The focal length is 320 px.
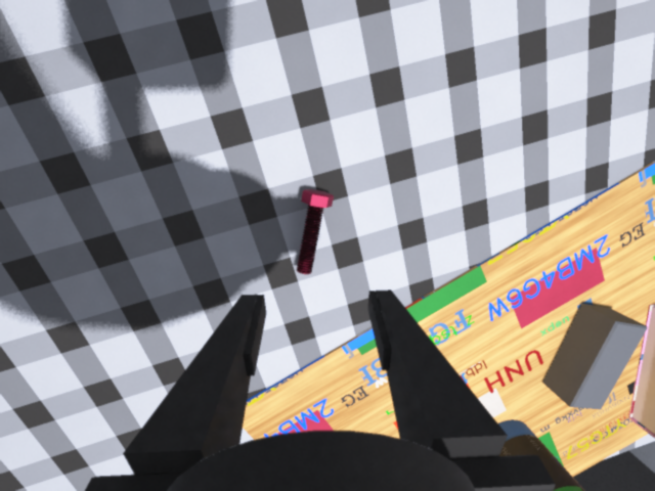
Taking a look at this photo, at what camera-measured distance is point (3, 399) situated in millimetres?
198

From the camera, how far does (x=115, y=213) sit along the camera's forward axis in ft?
0.574

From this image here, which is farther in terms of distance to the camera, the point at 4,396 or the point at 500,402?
the point at 500,402

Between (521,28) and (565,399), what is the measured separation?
0.837 feet

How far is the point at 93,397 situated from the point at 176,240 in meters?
0.121

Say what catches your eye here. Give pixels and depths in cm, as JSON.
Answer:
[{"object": "bolt", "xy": [312, 227], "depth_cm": 18.2}, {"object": "block", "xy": [593, 356], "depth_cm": 22.8}]

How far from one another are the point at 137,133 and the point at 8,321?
0.133m

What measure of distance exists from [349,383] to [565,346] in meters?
0.170

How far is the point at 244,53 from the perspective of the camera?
0.530 feet

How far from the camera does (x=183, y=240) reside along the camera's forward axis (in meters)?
0.185

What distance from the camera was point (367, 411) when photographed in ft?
0.799

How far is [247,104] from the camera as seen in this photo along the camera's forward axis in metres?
0.169

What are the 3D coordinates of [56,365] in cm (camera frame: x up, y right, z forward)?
(-7.3, -16.5, 19.6)

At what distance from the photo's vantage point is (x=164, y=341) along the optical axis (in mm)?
203

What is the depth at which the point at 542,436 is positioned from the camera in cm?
28.4

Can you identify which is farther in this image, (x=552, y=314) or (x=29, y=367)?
(x=552, y=314)

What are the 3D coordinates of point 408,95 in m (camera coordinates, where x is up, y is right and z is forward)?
(0.084, 0.046, 0.180)

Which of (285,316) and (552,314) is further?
(552,314)
